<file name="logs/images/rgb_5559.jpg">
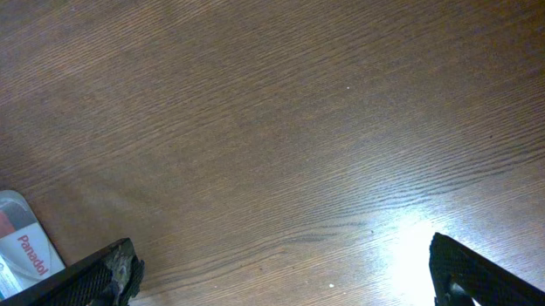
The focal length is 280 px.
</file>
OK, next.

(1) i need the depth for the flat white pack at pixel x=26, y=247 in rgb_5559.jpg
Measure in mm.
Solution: 297 mm
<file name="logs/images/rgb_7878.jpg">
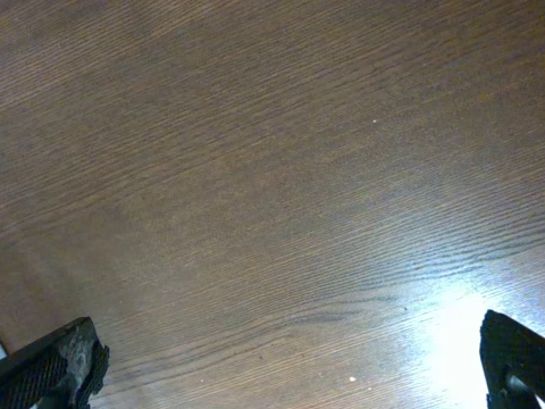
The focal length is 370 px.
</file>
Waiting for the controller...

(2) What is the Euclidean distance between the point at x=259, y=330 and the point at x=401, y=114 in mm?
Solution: 218 mm
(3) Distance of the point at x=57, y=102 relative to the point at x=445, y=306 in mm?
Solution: 368 mm
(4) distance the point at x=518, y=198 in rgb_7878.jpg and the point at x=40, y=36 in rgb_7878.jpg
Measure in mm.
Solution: 407 mm
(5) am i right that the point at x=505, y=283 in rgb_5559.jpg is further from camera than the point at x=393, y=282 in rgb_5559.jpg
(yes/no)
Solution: no
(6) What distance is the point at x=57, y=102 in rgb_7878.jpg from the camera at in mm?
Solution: 300 mm
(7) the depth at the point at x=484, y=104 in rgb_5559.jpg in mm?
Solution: 291 mm
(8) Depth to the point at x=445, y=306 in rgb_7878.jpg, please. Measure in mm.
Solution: 316 mm
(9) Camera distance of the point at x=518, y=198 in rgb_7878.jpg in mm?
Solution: 298 mm
